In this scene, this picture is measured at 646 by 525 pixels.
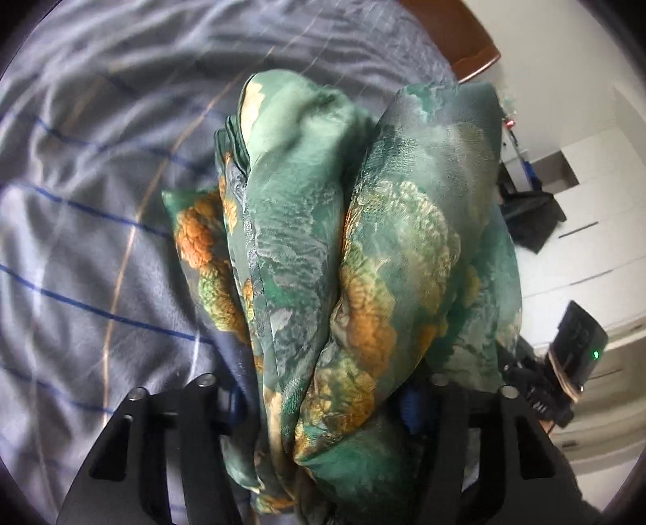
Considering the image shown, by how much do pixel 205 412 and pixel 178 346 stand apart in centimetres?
5.3

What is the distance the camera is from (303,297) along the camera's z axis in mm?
74

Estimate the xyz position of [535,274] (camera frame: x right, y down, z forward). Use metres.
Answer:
(1.905, 0.043, 1.628)

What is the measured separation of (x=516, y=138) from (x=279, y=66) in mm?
1820

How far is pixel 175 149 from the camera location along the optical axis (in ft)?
0.380

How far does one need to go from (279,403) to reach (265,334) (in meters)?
0.022

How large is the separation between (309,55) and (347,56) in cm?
15.4

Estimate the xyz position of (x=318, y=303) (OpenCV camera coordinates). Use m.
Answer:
(-0.001, 0.010, 0.075)

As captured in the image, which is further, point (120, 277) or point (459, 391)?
point (120, 277)

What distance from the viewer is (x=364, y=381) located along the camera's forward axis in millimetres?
67

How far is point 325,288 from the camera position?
76 millimetres

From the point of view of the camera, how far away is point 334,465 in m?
0.062

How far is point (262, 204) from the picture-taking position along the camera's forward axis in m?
0.077

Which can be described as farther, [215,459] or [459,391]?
[459,391]

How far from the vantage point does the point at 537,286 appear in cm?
160.4

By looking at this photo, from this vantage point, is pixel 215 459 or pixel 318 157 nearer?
pixel 215 459

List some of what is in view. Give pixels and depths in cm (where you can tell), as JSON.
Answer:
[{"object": "green floral garment", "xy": [343, 242], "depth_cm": 7.9}, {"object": "bed sheet", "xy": [101, 242]}]

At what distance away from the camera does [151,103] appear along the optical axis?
0.347 feet
